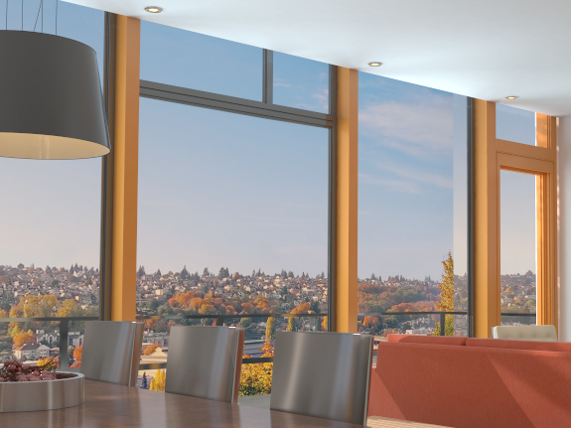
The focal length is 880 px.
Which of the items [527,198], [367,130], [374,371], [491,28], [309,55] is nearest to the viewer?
[374,371]

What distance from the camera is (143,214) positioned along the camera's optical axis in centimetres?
688

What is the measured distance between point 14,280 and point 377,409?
8.76 ft

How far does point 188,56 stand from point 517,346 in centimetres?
381

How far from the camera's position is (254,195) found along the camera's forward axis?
7.54 meters

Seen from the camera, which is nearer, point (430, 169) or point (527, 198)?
point (430, 169)

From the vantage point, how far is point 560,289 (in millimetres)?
9857

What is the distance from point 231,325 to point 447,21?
297cm

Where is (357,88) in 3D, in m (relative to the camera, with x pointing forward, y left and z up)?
(8.10, -0.67, 1.15)

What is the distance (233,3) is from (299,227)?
7.34 ft

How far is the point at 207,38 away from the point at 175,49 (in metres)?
0.33

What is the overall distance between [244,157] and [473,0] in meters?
2.37

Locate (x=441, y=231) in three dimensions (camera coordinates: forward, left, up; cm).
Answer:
(896, -160, -18)

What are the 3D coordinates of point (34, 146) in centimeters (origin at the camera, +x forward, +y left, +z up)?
(342, 94, 25)

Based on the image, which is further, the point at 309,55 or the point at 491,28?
the point at 309,55

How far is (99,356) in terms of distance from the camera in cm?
413

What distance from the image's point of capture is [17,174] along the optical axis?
6300 mm

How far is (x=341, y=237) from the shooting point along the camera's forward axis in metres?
7.99

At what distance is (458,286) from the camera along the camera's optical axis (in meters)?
9.07

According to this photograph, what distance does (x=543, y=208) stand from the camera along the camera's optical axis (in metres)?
9.88

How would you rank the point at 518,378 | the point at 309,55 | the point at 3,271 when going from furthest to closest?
the point at 309,55 → the point at 3,271 → the point at 518,378

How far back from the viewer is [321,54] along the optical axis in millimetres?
7595

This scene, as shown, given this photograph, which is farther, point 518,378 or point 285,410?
point 518,378
